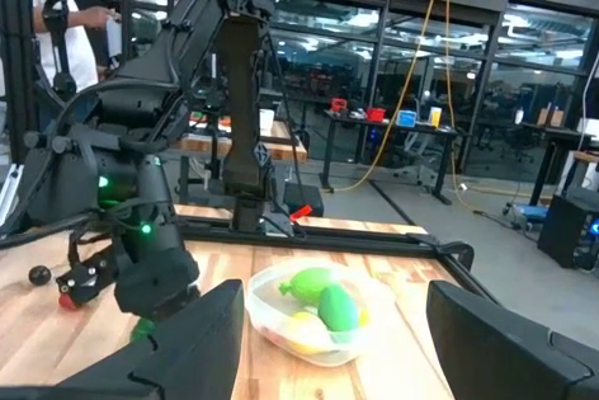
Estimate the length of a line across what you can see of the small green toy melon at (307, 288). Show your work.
True size ~ 4.7 cm
Opposite edges: (307, 268), (307, 304)
Size in pixels = 304 - 268 = 36 px
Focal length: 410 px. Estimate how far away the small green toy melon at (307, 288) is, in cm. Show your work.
Distance from the camera = focal length * true size / size in pixels = 410 * 4.7 / 36 = 53.5 cm
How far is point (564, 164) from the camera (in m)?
3.87
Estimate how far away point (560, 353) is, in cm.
6.8
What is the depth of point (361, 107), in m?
4.46
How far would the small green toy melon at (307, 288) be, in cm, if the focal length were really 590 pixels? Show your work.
Distance from the camera = focal length * true size / size in pixels = 590 * 4.7 / 36 = 77.0 cm
